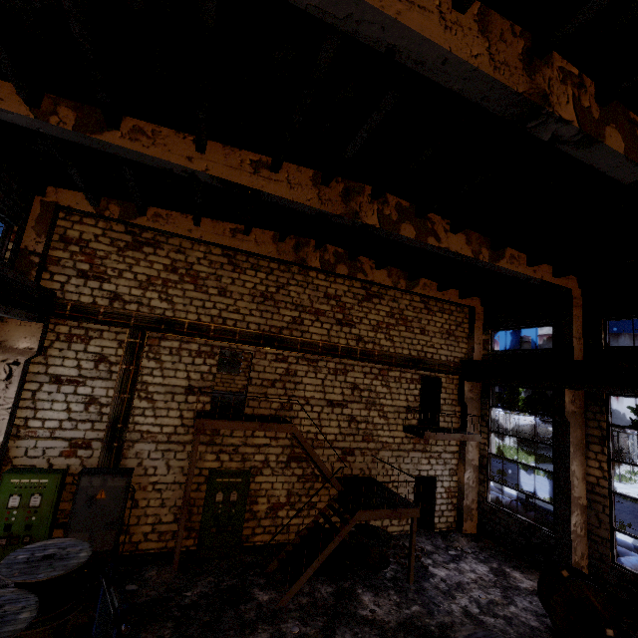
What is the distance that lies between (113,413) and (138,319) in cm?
299

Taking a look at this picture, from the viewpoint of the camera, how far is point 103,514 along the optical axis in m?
9.13

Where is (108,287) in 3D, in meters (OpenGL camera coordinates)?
(-6.80, 1.01, -10.29)

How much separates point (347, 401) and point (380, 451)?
2563 millimetres

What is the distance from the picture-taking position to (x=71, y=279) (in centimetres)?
995

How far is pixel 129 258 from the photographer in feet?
34.8

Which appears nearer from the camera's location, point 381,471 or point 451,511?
point 381,471

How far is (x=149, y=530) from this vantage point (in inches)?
391

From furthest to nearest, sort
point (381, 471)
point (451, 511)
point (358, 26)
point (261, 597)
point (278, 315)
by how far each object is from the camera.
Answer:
point (451, 511) > point (381, 471) > point (278, 315) > point (261, 597) > point (358, 26)

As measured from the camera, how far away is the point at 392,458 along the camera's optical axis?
13.4 metres

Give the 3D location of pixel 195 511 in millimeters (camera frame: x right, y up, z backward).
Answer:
(-4037, -6326, -10461)

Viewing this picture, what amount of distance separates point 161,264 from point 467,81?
10.0 m

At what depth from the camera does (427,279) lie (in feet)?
48.2

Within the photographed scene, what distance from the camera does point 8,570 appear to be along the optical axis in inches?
250

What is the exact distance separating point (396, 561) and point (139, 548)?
833 centimetres

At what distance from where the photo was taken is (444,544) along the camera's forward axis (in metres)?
12.6

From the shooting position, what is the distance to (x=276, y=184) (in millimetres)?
7789

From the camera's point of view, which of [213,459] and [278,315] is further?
[278,315]

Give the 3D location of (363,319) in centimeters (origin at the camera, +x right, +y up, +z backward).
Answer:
(190, -2, -1365)

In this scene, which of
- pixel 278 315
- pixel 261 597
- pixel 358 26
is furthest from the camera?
pixel 278 315

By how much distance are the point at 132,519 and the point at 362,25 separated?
511 inches

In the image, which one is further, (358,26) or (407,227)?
(407,227)

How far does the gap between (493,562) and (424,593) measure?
4070 millimetres
